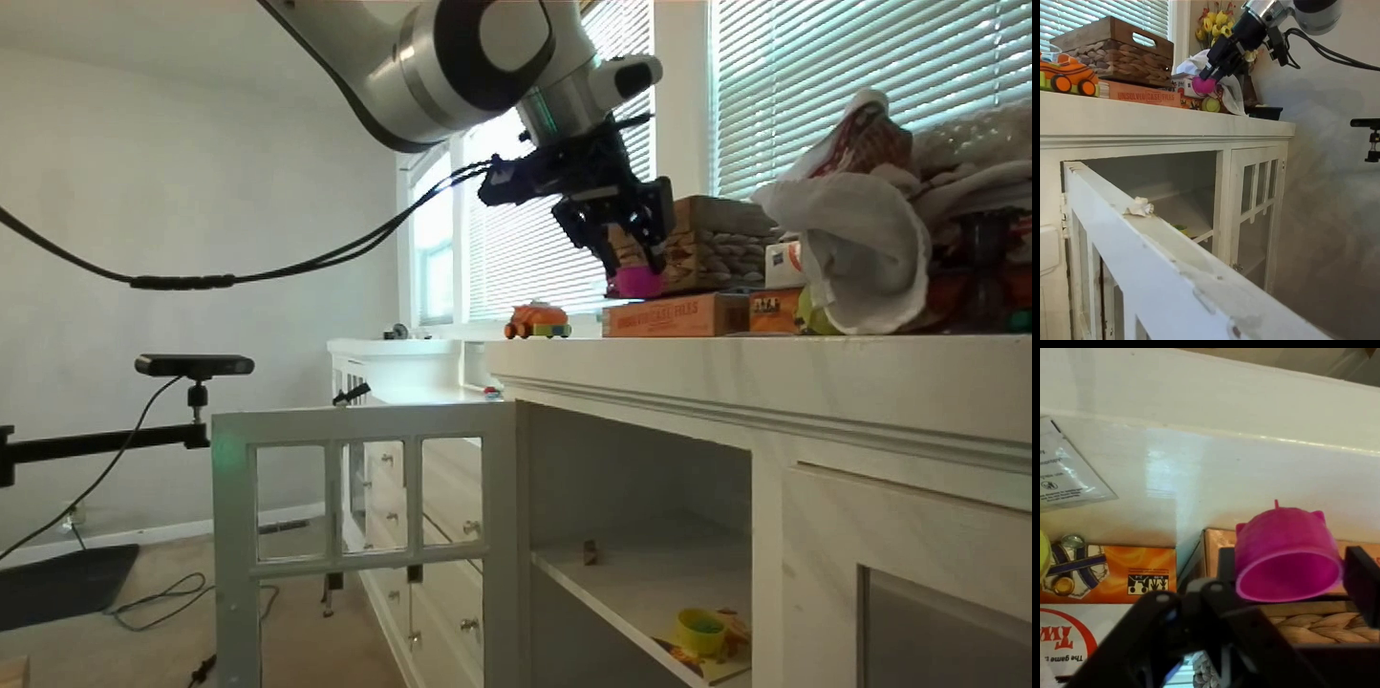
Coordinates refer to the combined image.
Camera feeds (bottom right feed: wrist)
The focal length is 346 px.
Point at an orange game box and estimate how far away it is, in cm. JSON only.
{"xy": [1113, 574], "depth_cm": 28.8}
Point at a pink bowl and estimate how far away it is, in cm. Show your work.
Position in the image: (1286, 530)
Edges: (1234, 552), (1337, 549)
Apparent span = sqrt((1337 - 1234)^2 + (552 - 549)^2) = 103 px
Physical span: about 4.7 cm
Depth = focal length * physical span / apparent span = 346 * 4.7 / 103 = 15.8 cm
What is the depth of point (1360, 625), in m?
0.29
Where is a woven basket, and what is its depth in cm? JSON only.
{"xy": [1325, 626], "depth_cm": 27.9}
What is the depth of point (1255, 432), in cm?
19.9
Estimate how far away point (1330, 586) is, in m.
0.17
